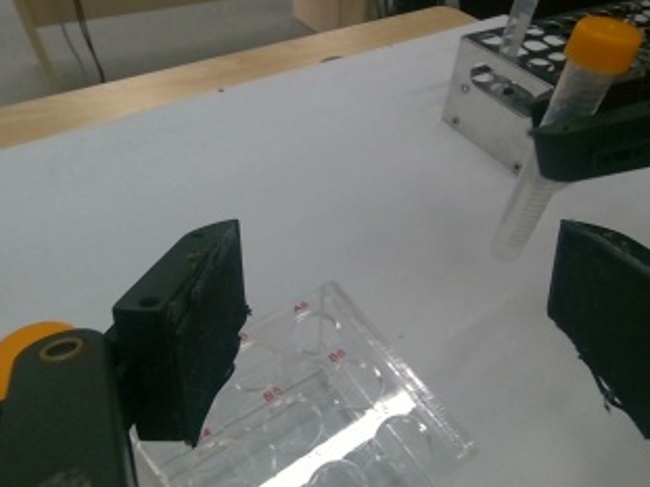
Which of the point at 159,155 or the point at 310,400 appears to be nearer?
the point at 310,400

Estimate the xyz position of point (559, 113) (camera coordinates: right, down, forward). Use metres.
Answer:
(0.086, -0.047, 0.161)

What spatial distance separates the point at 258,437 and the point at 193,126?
0.29 meters

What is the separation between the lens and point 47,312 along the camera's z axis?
248 mm

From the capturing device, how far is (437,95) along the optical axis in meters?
0.42

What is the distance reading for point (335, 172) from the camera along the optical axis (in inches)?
13.26

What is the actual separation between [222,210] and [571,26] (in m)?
0.32

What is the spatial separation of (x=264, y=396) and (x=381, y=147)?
0.26m

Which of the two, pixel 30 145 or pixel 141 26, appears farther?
pixel 141 26

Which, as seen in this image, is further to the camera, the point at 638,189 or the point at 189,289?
the point at 638,189

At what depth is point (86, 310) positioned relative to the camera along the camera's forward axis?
249 millimetres

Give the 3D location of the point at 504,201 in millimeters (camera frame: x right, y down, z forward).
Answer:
(130, -30, 321)

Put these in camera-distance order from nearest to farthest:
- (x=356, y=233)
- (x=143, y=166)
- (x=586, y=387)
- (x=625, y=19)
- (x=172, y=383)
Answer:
(x=172, y=383) → (x=586, y=387) → (x=356, y=233) → (x=143, y=166) → (x=625, y=19)

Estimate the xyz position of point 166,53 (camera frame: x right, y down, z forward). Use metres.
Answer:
(-0.668, -0.805, 1.950)

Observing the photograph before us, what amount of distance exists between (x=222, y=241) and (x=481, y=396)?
0.18 metres

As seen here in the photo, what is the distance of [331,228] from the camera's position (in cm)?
29.7

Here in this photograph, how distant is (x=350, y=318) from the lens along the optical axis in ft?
0.54

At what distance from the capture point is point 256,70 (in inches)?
19.04

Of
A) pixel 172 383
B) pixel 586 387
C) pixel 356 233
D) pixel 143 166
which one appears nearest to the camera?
pixel 172 383

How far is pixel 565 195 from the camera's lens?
1.076 feet

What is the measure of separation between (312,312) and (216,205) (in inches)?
6.47

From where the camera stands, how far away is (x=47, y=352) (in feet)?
0.21

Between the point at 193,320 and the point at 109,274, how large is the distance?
22.1 cm
